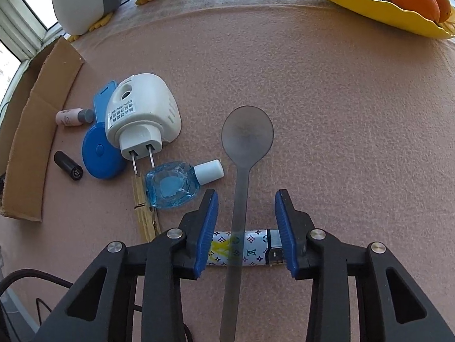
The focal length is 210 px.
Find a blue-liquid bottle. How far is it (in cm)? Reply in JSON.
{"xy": [174, 183], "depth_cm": 12.9}
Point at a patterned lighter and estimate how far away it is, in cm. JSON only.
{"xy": [262, 249], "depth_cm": 11.1}
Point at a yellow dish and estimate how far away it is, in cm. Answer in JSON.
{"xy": [385, 12], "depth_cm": 13.7}
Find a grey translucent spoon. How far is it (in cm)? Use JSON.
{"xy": [247, 134], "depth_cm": 14.5}
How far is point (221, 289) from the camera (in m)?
0.112
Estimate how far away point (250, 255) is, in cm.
11.0
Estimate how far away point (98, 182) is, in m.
0.152
